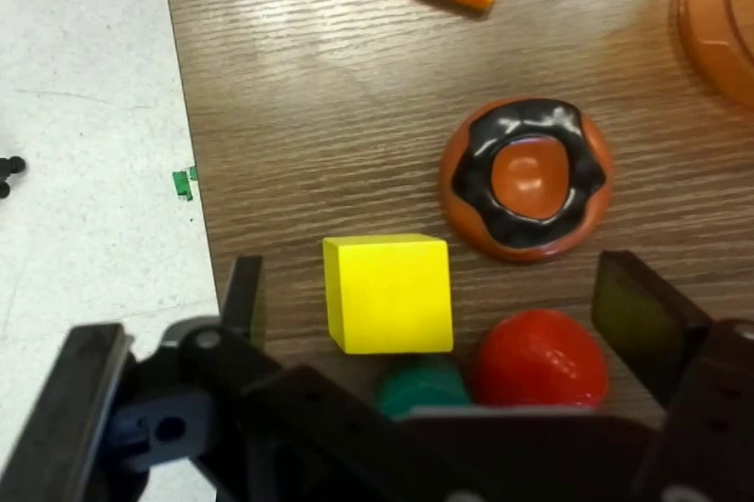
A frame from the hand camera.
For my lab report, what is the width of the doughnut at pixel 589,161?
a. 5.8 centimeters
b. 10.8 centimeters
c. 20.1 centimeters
a
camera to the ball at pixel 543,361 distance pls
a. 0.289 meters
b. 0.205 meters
b
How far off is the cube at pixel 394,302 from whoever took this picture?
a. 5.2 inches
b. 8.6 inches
b
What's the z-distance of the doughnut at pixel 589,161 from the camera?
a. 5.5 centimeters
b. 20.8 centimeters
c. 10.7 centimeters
b
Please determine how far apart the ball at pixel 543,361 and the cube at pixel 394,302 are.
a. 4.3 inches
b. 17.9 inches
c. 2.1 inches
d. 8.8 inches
c
